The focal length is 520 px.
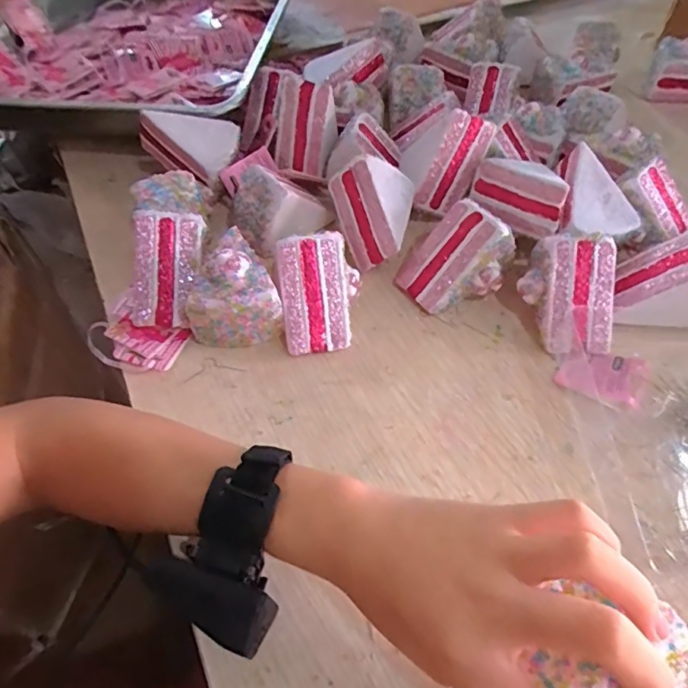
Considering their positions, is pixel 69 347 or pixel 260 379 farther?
pixel 69 347

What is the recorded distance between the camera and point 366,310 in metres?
0.417

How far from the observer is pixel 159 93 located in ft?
1.972

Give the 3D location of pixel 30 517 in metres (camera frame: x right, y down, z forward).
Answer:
(-0.288, 0.160, 0.474)

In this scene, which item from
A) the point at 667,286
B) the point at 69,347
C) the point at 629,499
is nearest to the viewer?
the point at 629,499

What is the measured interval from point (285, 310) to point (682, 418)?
28.5 centimetres

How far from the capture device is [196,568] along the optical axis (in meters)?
0.269

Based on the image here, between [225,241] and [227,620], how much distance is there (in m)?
0.255

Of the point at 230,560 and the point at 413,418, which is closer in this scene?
the point at 230,560

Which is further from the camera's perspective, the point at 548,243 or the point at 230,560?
the point at 548,243

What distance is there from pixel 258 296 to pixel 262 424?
3.51 inches

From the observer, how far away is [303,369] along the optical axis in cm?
38.5

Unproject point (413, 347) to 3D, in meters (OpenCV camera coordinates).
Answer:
(0.054, 0.003, 0.399)

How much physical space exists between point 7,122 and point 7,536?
423mm

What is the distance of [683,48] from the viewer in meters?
0.599

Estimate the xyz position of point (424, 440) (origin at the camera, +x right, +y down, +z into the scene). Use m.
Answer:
(0.055, 0.065, 0.351)

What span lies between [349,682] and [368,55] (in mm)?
575

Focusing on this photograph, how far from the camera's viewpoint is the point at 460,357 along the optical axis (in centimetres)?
39.2

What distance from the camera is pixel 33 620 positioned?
490 millimetres

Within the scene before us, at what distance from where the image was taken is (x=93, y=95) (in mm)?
638

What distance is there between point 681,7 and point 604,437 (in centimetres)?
65.8

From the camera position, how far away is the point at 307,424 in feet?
1.181

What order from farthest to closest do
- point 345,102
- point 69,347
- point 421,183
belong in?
point 69,347 → point 345,102 → point 421,183
